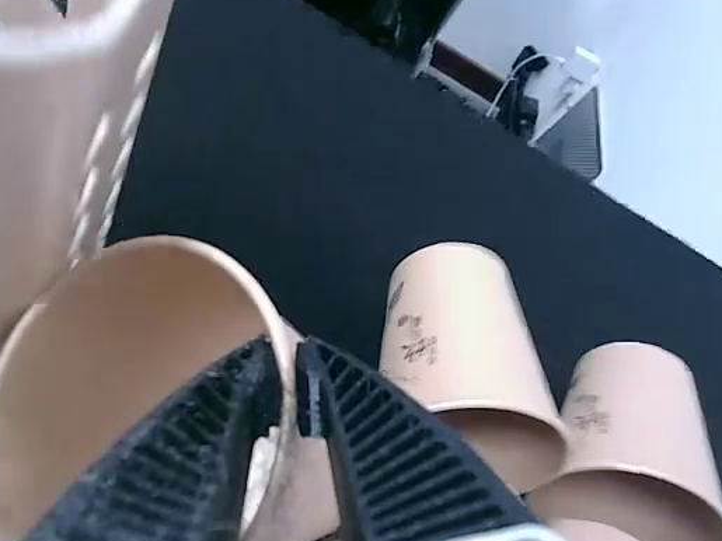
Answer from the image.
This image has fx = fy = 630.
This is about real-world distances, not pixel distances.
How far is point (509, 335) located from point (568, 42)? No need to be exact. Tell me briefly.
Roughly 55 in in a straight line.
Compute the depth of point (174, 463) in camera coordinates. No need to be exact. Tell me briefly.
It's about 4 in away.
Find the distance between point (223, 212) and the camera. No need to be exact. Tell me briefly.
12 in from the camera.
Is the separation between point (551, 439) and the camera under 20 in? True or false?
True.
